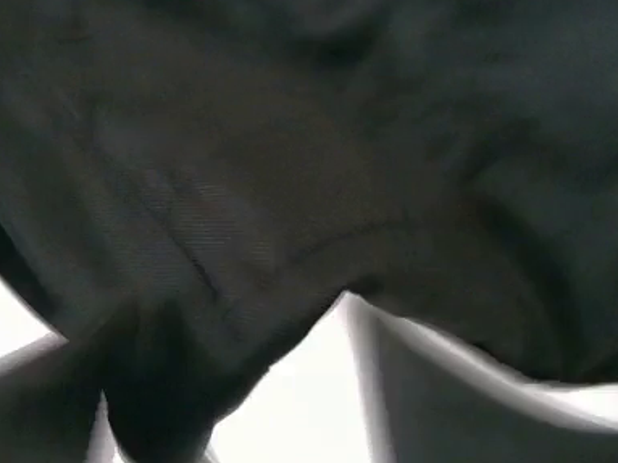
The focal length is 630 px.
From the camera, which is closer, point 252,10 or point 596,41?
point 596,41

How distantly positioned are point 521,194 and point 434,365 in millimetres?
189

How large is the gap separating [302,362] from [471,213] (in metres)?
0.181

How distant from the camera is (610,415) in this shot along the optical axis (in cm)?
29.6

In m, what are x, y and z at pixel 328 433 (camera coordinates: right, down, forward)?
(0.012, 0.130, 0.408)

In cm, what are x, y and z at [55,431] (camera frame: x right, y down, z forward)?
(-3.8, 3.0, 9.3)

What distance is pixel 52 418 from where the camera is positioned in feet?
0.300

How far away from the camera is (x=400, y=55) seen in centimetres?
30.8

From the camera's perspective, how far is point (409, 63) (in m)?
0.305

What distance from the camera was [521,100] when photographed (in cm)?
27.5

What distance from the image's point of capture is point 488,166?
28.1 cm

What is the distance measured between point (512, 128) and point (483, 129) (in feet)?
0.042

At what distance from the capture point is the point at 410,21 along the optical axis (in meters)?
0.306

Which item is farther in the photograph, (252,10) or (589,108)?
(252,10)

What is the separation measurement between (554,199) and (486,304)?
0.169 feet

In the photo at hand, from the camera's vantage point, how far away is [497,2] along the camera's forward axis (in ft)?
0.932

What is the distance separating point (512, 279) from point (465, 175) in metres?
0.051

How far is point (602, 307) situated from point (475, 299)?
0.049 m

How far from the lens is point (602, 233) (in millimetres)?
255

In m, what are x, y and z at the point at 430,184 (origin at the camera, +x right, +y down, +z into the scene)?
(0.053, -0.021, 0.284)

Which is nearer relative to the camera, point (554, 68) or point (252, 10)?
point (554, 68)
